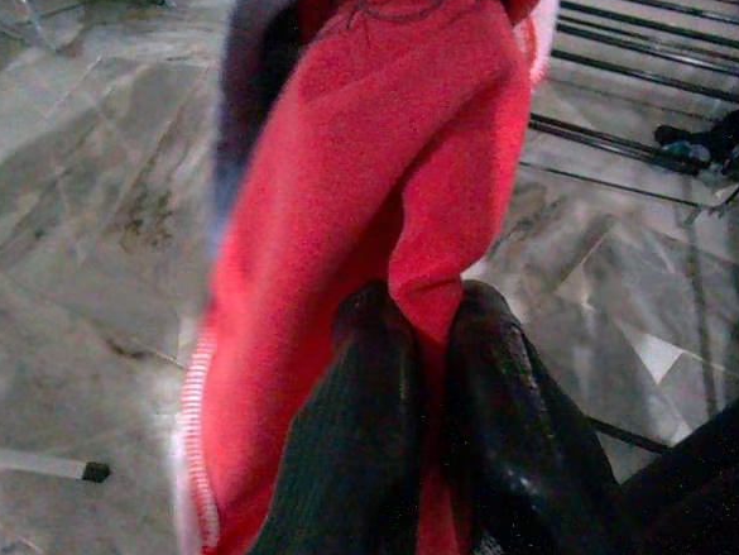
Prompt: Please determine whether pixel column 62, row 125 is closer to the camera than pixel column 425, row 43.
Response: no

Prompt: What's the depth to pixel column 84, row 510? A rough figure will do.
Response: 67 centimetres

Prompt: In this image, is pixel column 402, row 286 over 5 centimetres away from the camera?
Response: yes

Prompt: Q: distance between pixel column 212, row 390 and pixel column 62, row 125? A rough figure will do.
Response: 124 centimetres

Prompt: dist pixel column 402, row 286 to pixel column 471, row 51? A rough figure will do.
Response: 4 centimetres

